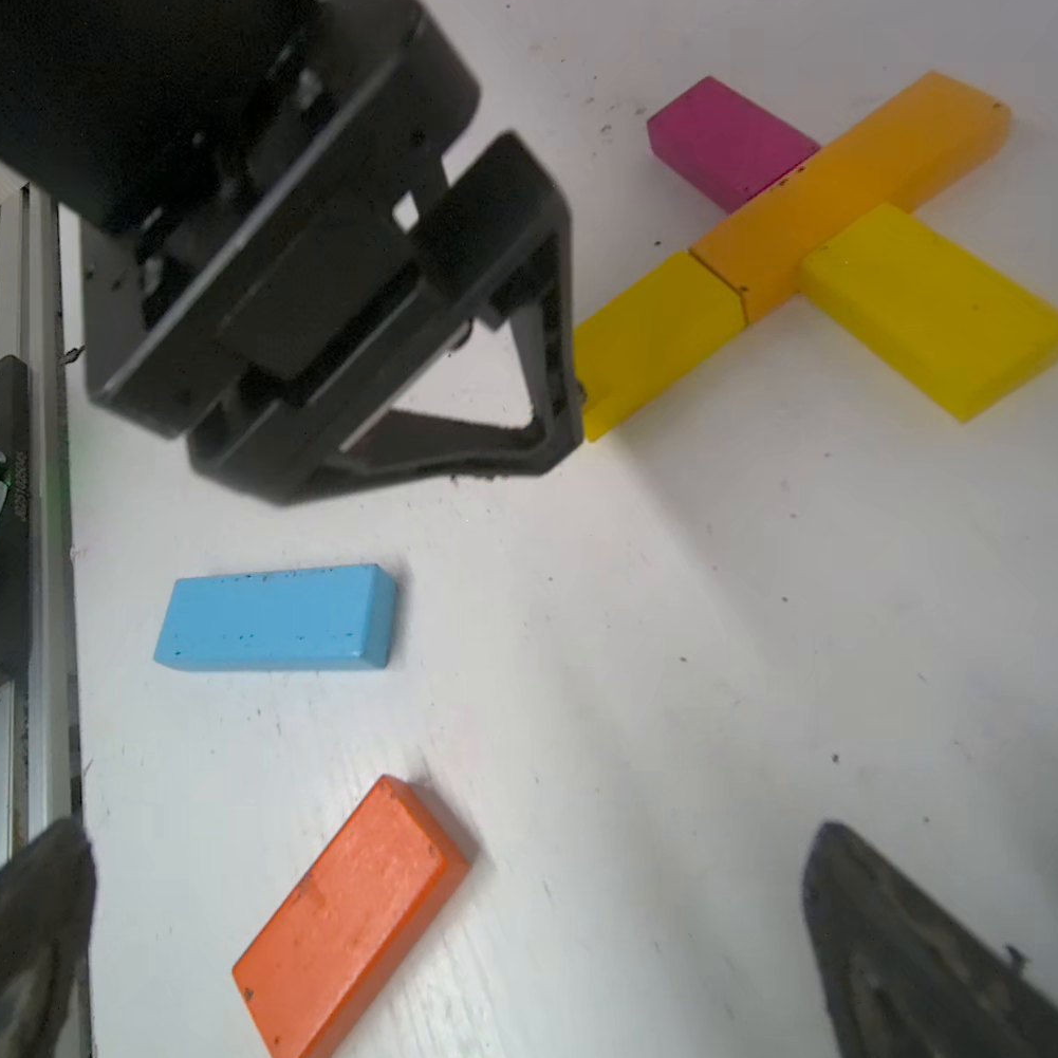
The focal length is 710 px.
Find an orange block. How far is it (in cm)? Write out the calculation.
Pixel: (357, 923)
Edge pixels: (293, 890), (395, 967)
Size in the image = √((395 − 293)² + (967 − 890)²) = 128 px
Actual size ≈ 3.2 cm
Distance from the camera = focal length × actual size ÷ size in the image = 710 × 3.2 ÷ 128 = 17.8 cm
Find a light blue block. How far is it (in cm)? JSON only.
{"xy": [279, 618], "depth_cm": 23.3}
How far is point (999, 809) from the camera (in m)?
0.146
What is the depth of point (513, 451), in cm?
15.3
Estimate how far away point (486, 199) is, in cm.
10.9
